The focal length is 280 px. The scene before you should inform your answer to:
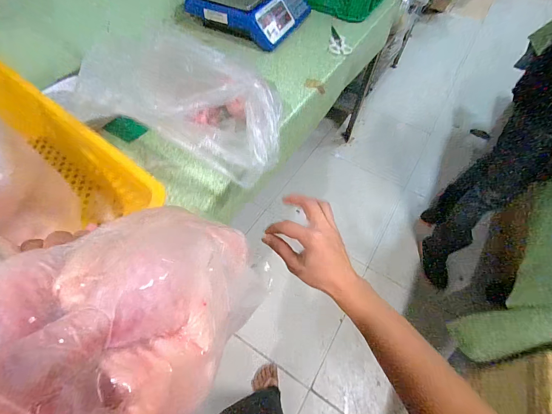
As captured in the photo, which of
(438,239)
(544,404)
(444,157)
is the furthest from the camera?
(444,157)

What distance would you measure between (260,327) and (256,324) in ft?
0.079

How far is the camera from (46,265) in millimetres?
140

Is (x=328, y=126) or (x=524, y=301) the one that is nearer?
(x=524, y=301)

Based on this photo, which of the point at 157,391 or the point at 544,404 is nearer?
the point at 157,391

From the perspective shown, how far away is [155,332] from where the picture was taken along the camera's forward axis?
0.135 m

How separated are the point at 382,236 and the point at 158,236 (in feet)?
5.138

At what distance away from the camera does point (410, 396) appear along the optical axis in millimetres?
292

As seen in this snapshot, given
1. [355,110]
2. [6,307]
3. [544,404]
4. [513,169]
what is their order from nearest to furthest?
[6,307] < [544,404] < [513,169] < [355,110]

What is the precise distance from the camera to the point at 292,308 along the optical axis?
120.8cm

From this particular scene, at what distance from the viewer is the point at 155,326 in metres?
0.134

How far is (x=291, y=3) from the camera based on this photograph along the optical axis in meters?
1.021

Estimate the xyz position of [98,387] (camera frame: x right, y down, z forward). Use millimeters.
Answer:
(-72, 73, 115)

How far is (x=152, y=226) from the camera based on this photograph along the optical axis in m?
0.179

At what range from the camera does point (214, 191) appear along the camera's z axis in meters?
0.587

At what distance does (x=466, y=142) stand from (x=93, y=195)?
2.497 meters

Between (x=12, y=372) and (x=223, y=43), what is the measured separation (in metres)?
0.999

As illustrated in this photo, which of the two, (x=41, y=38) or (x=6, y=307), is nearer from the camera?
(x=6, y=307)

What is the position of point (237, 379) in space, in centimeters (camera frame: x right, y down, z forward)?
(-14.9, 67.7, 111.8)

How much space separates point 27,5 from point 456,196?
62.93 inches

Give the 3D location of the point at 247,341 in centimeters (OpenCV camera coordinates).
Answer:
(-11.7, 55.3, 117.3)

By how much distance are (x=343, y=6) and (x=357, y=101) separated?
0.738 m

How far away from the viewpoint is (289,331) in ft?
3.874
